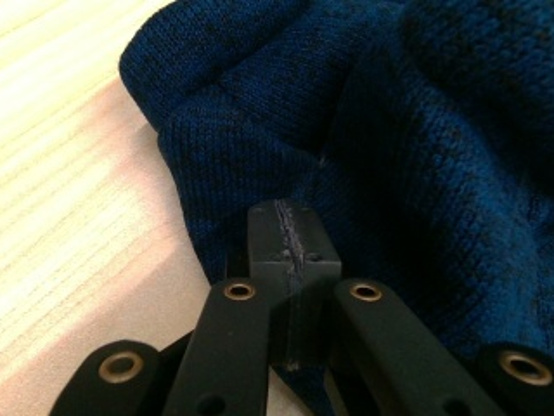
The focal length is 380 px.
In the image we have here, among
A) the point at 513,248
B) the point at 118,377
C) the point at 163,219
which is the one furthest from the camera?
the point at 163,219

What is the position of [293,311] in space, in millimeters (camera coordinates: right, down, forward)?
(3, 21, 78)

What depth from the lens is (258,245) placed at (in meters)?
0.082

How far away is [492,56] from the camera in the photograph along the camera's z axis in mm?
85

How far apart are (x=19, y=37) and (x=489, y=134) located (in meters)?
0.148

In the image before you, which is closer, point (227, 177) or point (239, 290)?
point (239, 290)

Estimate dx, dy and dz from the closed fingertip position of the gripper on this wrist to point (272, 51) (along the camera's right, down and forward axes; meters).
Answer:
(-0.002, -0.056, 0.003)

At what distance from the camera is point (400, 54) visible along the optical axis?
9.9cm

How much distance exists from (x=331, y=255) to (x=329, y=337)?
0.017 meters

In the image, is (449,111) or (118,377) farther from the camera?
(449,111)

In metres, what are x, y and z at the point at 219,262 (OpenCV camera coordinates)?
(-0.016, 0.014, 0.099)

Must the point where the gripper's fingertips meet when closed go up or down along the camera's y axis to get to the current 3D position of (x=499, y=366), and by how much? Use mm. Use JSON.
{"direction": "down", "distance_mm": 16}

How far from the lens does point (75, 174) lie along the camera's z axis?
0.111 meters

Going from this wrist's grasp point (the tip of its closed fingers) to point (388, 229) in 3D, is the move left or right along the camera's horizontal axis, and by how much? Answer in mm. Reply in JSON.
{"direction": "right", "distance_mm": 27}

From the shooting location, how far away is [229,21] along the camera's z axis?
108 millimetres

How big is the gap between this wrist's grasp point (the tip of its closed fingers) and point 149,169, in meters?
0.045

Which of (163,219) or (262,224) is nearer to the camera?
(262,224)

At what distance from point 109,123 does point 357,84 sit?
7.8 cm

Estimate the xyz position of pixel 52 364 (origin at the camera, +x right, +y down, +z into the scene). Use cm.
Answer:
(-6.1, 4.3, 9.6)

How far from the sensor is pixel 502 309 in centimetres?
8.5

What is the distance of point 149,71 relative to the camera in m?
0.103

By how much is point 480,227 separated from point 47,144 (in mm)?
121

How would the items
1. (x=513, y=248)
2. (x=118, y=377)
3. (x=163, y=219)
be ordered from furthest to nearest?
(x=163, y=219)
(x=513, y=248)
(x=118, y=377)

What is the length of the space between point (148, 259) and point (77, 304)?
0.023 m

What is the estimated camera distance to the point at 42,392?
0.094 m

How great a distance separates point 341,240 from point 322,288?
0.026 metres

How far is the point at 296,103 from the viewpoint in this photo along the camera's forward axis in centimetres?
10.6
